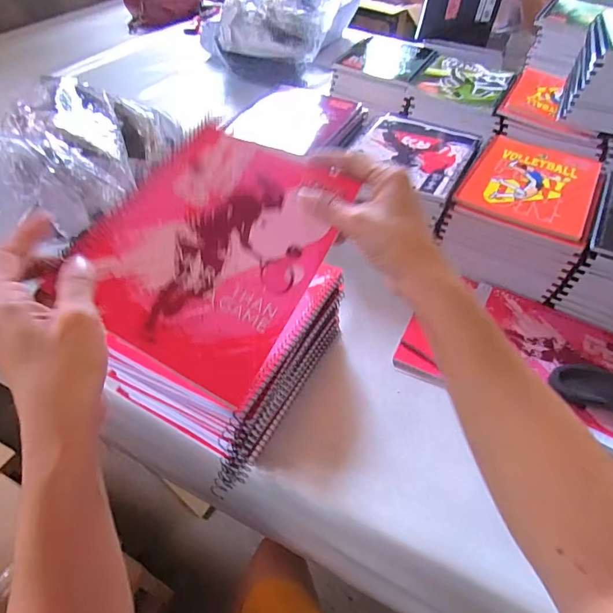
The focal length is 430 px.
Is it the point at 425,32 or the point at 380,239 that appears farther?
the point at 425,32

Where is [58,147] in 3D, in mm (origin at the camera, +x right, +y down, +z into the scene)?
(-249, -159, 429)

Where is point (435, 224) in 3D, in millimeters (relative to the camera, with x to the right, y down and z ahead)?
(160, -102, 531)

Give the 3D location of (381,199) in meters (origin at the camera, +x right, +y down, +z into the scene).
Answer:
(0.054, -0.076, 0.304)

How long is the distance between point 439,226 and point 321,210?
261mm

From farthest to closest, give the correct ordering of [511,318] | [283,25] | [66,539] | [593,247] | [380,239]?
[283,25] → [511,318] → [593,247] → [380,239] → [66,539]

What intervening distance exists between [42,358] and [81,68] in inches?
38.47

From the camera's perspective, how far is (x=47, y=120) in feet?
1.491

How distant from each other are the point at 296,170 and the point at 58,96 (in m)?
0.323

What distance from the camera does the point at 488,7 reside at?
99.1 cm

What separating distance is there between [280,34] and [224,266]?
0.722 metres

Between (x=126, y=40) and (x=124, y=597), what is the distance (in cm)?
121.4

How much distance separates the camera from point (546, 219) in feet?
1.617

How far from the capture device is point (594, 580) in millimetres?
224

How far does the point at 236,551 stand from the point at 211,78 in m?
1.103

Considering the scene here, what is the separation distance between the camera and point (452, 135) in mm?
620

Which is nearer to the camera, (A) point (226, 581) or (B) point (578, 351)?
(B) point (578, 351)

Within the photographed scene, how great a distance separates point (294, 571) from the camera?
1.881 ft

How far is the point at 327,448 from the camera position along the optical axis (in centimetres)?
41.5

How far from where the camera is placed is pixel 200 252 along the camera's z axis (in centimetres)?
31.7

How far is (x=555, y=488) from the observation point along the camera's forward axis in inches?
9.74

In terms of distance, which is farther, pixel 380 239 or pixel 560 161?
pixel 560 161

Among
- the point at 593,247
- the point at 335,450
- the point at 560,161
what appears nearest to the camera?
the point at 335,450
